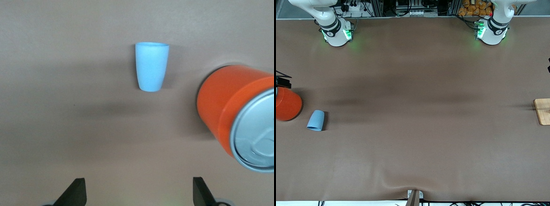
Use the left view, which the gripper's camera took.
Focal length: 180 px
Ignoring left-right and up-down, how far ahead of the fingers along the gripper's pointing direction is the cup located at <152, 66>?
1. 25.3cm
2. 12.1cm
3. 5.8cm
1
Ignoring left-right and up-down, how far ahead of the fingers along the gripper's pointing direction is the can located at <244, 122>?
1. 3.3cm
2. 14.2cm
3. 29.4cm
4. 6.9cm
2
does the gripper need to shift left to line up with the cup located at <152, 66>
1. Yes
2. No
2
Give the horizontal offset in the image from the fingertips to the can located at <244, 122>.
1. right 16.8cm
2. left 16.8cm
1
